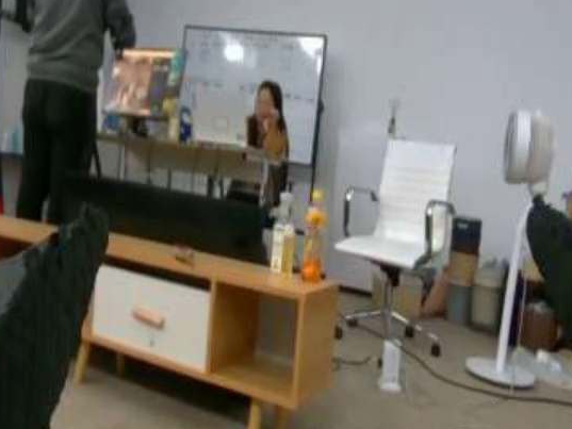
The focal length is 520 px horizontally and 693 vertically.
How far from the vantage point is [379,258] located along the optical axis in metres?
2.650

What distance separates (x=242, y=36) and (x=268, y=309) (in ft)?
10.883

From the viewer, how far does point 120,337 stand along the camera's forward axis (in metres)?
1.654

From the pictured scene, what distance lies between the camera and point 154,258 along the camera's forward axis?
1625 mm

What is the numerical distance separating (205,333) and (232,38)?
3.548m

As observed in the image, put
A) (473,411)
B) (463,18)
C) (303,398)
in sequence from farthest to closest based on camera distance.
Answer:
(463,18)
(473,411)
(303,398)

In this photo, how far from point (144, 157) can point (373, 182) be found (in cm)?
201.6

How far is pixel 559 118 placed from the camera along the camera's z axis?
3.873 meters

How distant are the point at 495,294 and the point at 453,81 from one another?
1.405 m

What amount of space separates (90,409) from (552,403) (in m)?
1.935

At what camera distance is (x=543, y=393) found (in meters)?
2.441

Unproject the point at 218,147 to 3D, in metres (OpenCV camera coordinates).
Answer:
(-0.372, -0.281, 2.895)

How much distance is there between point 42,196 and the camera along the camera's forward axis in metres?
2.606

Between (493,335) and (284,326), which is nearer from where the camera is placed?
(284,326)

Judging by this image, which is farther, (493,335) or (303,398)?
(493,335)

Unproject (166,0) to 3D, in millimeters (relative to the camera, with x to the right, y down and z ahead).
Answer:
(-1199, -1619, 5232)

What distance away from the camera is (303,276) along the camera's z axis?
162.0cm

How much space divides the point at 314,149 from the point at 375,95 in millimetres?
618

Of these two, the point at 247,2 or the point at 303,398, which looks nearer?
the point at 303,398

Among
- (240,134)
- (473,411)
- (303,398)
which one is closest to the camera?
(303,398)

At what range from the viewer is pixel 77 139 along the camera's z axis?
8.444ft

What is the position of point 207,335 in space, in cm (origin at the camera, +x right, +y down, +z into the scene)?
(-23.3, 27.0, 153.2)

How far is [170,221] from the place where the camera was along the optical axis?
1889 millimetres
